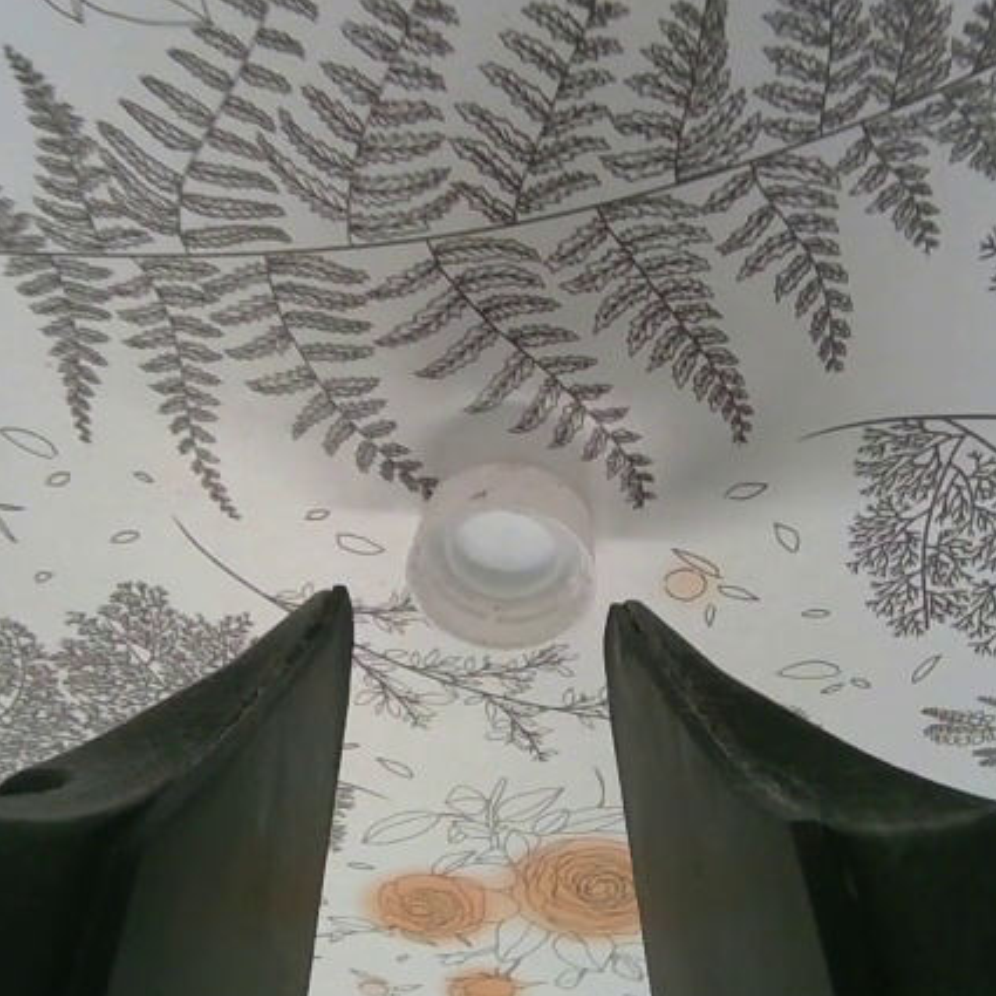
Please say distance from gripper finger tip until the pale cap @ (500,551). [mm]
14 mm
